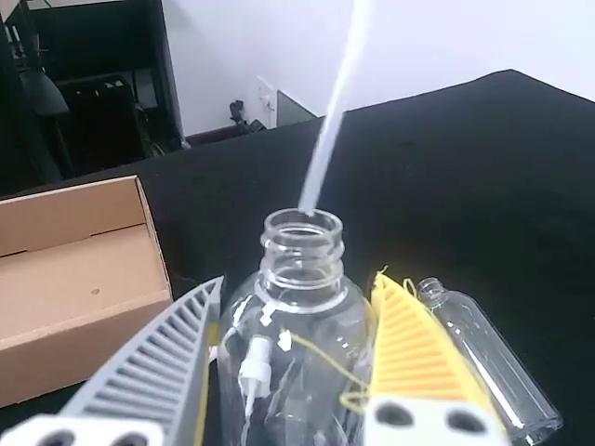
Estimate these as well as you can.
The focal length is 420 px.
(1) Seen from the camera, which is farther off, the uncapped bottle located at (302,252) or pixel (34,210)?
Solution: Between the uncapped bottle located at (302,252) and pixel (34,210), the greater distance from the camera belongs to pixel (34,210).
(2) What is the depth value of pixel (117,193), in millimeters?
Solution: From where the picture was taken, pixel (117,193) is about 424 mm away.
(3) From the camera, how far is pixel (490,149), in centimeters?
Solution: Along the camera's viewing axis, pixel (490,149) is 55 cm out.
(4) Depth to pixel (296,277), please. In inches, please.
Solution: From the viewpoint of this photo, pixel (296,277) is 4 in away.
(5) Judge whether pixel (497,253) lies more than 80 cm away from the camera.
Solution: No.
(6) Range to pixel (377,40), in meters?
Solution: Along the camera's viewing axis, pixel (377,40) is 1.12 m out.
